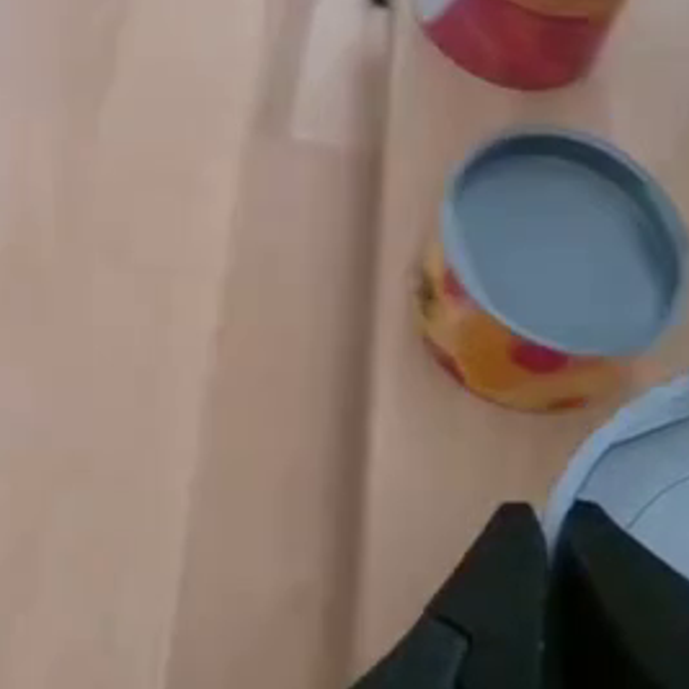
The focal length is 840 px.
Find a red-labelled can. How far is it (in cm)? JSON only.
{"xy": [519, 9], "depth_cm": 23.0}
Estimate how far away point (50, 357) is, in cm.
22.9
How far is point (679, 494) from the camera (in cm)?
11.1
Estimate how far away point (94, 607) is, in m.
0.208
